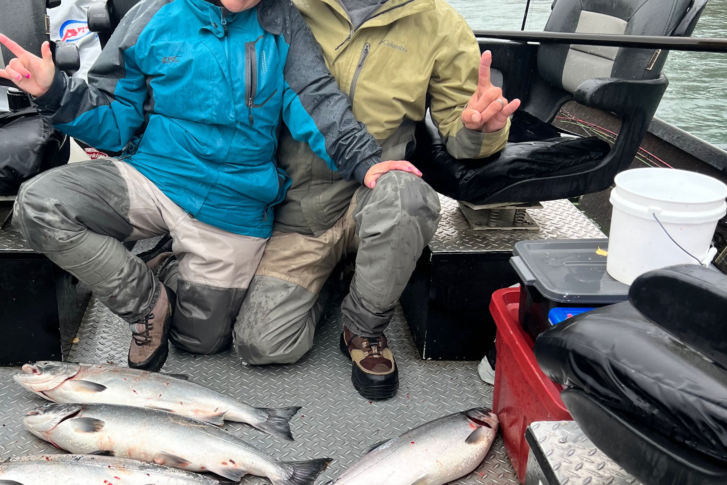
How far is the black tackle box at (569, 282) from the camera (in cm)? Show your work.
Opposite edges: (523, 329), (627, 284)
True size ~ 32.6 cm
Apparent size = sqrt((627 - 523)**2 + (329 - 284)**2) = 113 px
Focal length ~ 730 px
Depth = focal length * true size / apparent size = 730 * 32.6 / 113 = 210.6 cm
